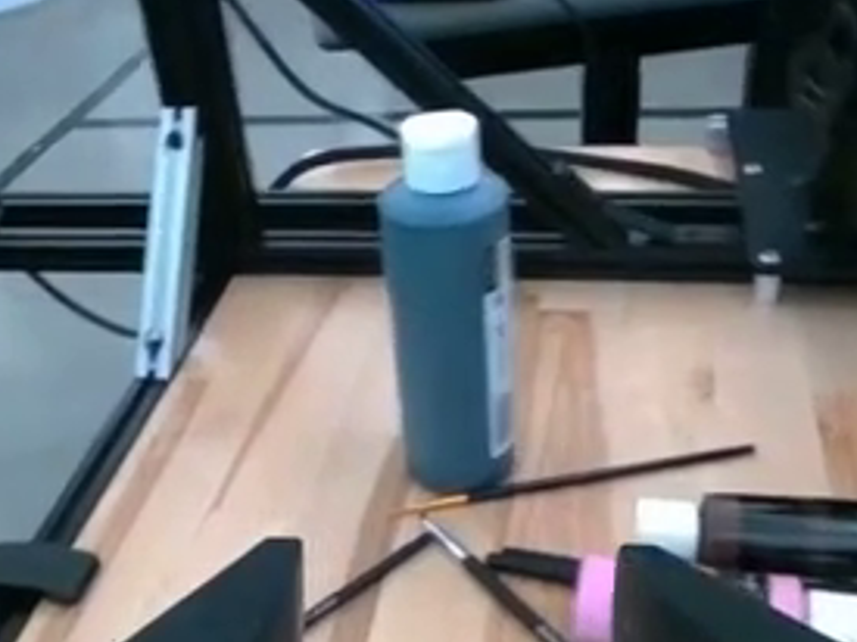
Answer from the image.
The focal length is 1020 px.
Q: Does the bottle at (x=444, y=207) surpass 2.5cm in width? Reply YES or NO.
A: YES
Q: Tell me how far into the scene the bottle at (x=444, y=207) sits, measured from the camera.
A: 36.8cm
